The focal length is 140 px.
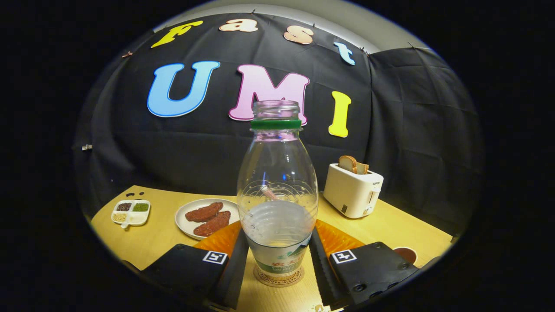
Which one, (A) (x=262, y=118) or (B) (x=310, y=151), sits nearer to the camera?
(A) (x=262, y=118)

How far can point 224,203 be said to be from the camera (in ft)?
1.371

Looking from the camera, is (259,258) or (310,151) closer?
(259,258)

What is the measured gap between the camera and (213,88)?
0.446m

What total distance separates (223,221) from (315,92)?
75.6 centimetres

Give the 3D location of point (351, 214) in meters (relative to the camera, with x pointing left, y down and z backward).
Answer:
(-0.223, 0.193, -0.388)

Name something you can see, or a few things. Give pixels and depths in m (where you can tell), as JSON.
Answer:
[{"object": "cup", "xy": [405, 253]}, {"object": "clear bottle", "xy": [276, 190]}, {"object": "white toaster", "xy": [353, 190], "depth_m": 0.387}, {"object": "white plate", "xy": [181, 219], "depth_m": 0.288}, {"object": "round coaster", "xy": [278, 277]}, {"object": "yellow wooden counter", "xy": [151, 238]}]

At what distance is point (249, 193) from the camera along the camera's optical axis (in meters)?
0.085

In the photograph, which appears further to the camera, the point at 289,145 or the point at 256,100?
the point at 256,100

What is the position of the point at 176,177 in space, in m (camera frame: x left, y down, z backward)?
(0.427, 0.073, -0.456)

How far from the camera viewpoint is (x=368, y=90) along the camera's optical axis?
84.1cm

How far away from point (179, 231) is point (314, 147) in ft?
2.195

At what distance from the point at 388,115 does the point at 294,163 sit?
114.9cm

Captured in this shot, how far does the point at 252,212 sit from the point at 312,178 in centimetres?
4.7

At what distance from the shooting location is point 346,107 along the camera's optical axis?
75.3 cm

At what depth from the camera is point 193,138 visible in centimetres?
45.9

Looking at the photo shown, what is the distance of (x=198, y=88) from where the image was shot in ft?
1.379

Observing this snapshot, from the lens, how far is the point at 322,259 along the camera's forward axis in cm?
6.9
